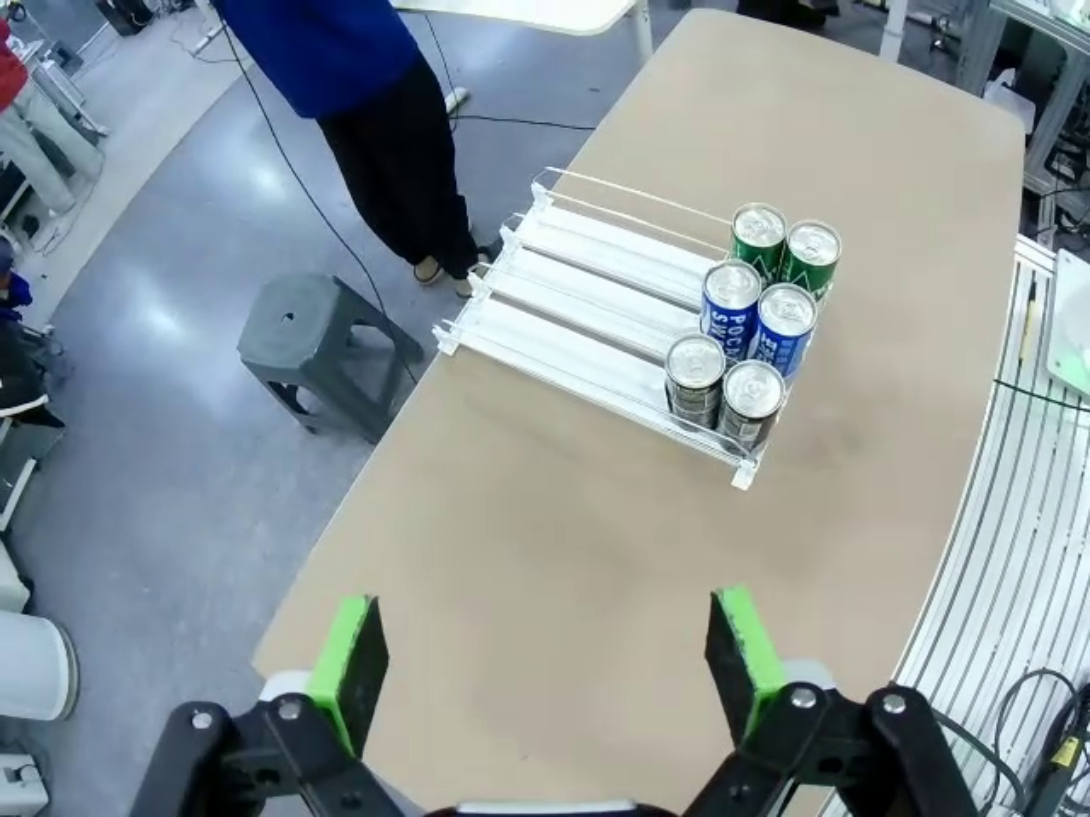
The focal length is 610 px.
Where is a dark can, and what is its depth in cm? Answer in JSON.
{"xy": [755, 390], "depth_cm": 49.0}
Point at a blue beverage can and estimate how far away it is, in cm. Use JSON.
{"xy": [785, 307], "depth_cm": 49.0}
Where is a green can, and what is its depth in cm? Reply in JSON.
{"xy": [811, 254], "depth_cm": 50.4}
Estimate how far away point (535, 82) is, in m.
2.16
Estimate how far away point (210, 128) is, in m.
2.54
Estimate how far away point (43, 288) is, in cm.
245.1
